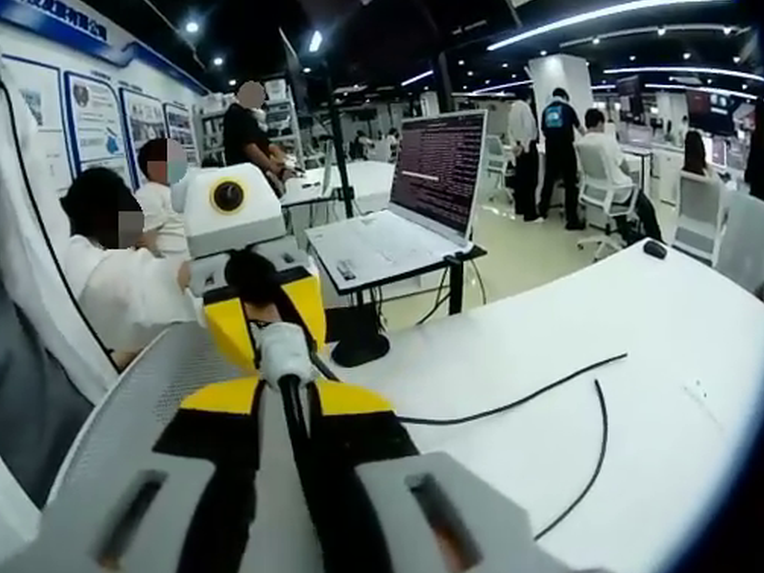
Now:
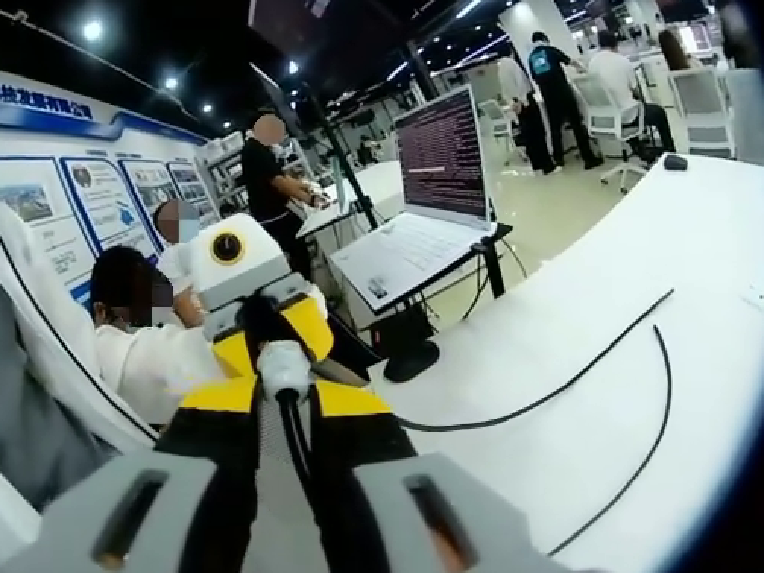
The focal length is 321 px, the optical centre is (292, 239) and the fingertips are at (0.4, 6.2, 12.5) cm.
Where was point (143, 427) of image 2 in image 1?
[98, 346]
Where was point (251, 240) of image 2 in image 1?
[253, 195]
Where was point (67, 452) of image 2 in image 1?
[16, 356]
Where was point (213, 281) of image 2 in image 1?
[207, 228]
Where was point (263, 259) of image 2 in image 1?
[261, 216]
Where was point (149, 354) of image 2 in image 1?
[118, 274]
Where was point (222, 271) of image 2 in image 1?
[218, 219]
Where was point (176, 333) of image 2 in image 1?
[150, 260]
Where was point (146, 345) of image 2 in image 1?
[117, 264]
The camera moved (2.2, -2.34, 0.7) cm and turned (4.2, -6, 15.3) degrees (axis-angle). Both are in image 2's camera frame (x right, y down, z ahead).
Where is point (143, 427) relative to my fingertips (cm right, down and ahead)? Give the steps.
In image 1: (98, 346)
Lens distortion: too large to triangulate
Estimated depth ≈ 26.0 cm
Right of the camera ≈ -15.2 cm
Down from the camera ≈ 19.2 cm
Offset = (right, down, depth) - fingertips = (-15.2, 19.2, 26.0) - (0.4, 6.2, 12.5) = (-15.6, 13.0, 13.5) cm
Is that point where the fingertips would close? no
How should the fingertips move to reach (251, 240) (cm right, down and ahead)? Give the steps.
In image 1: (253, 195)
Lens distortion: small
With the camera's turn undone = (253, 195) rotated by (-4.2, 6, -15.3) degrees = (280, 226)
Parallax in x = 280 - 251 = 29 px
Pixels from centre = 280 - 292 = -12 px
Depth = (focal length × move right - pixels from centre × move ahead) / parallax = (321 × 2.2 - (-12) × 0.7) / 29 = (706.2 - (-8.4)) / 29 = 714.6 / 29 = 24.6 cm
Right of the camera = (x - centre x) × depth / focal length = (251 - 292) × 24.6 / 321 = -3.1 cm
Down from the camera = (y - centre y) × depth / focal length = (240 - 239) × 24.6 / 321 = 0.1 cm
Offset = (right, down, depth) - fingertips = (-3.1, 0.1, 24.6) - (0.4, 6.2, 12.5) = (-3.5, -6.1, 12.1) cm
Is that point where the fingertips would close? no
